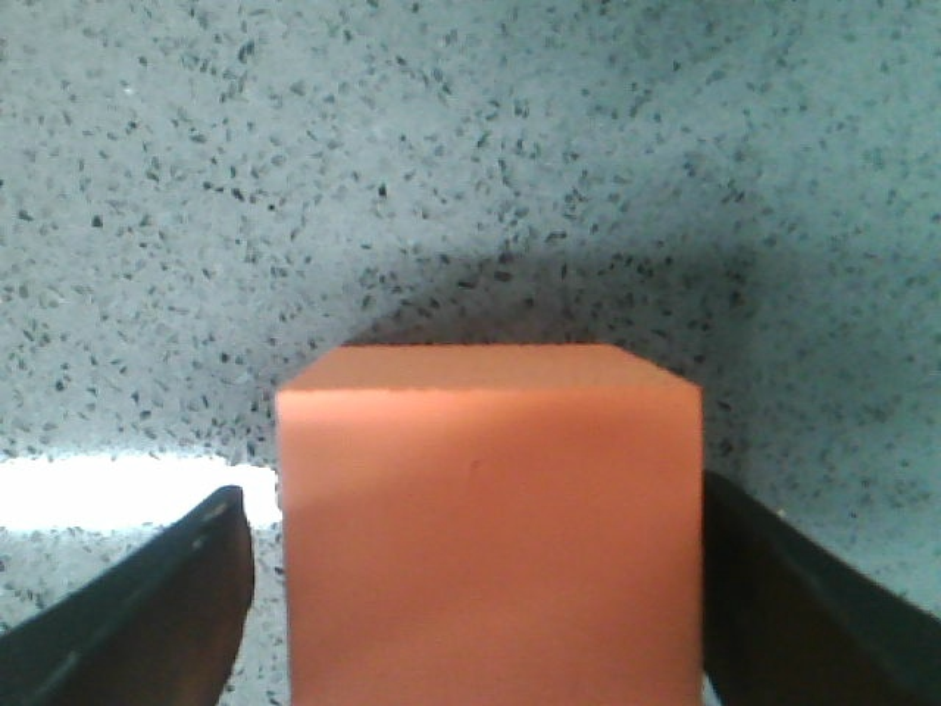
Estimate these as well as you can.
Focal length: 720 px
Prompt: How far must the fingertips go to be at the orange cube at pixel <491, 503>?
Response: 1.8 cm

